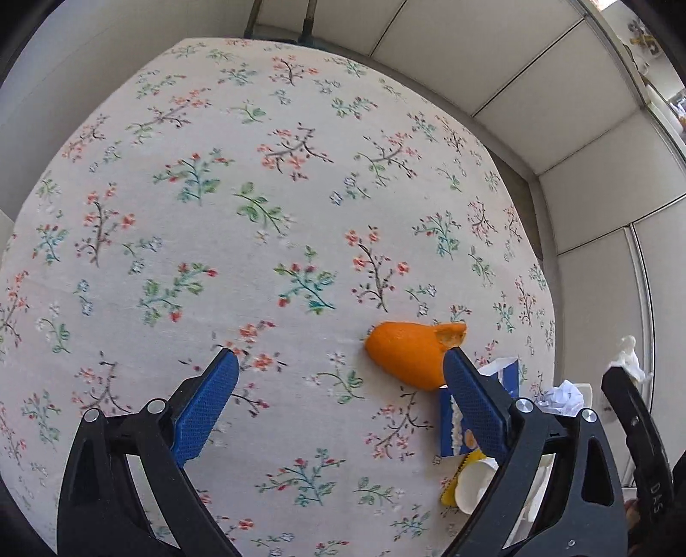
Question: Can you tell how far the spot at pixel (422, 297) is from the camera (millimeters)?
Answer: 196

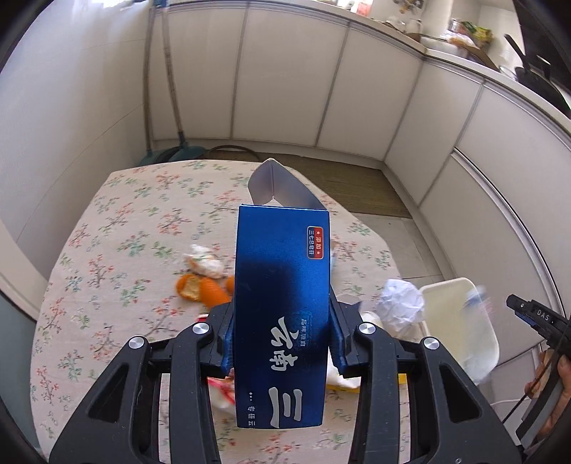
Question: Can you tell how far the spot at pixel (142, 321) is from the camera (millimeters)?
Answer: 220

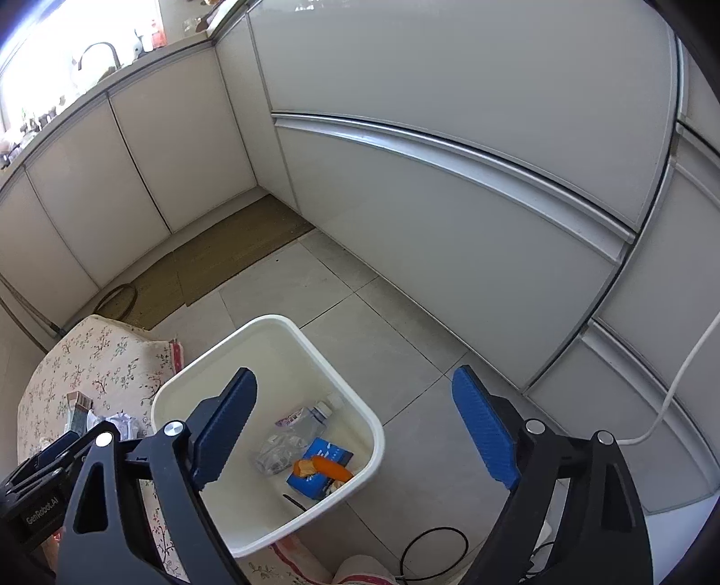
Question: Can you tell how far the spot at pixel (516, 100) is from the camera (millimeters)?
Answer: 161

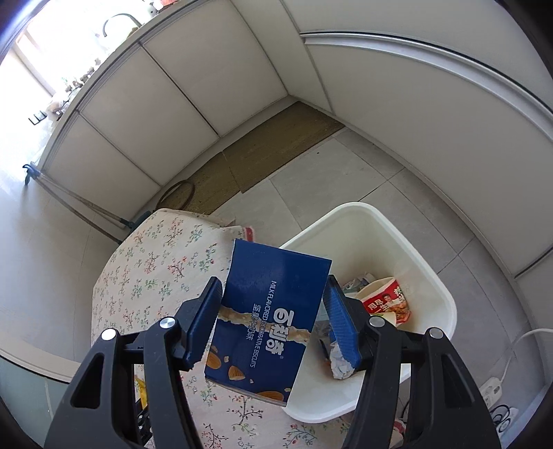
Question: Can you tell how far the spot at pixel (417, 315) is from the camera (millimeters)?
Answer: 263

